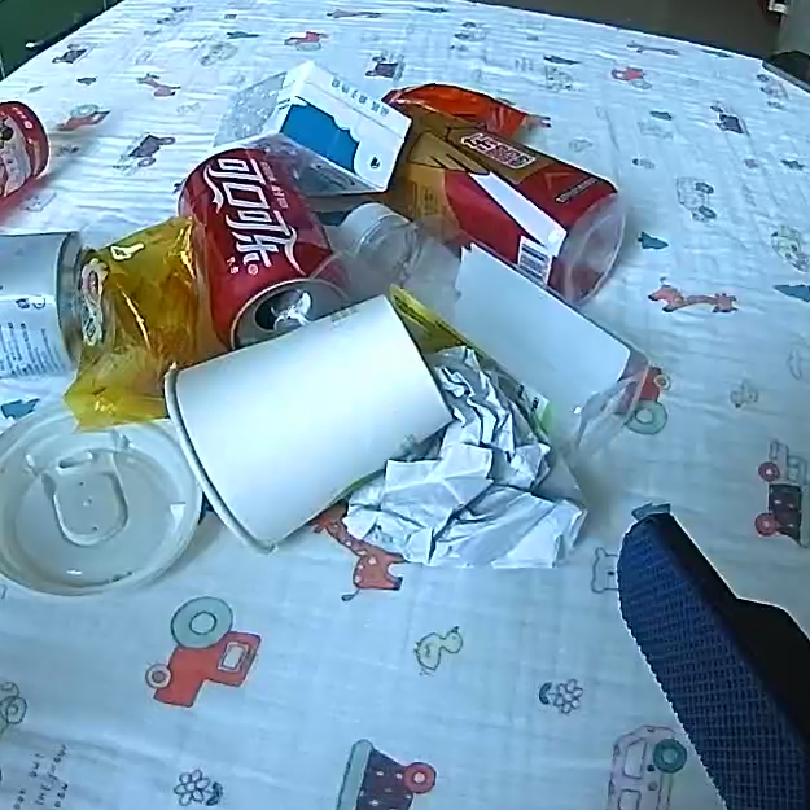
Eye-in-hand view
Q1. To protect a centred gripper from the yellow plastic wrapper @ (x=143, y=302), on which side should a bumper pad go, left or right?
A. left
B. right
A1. A.

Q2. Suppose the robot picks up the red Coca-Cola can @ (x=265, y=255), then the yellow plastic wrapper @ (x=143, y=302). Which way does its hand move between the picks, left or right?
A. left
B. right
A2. A.

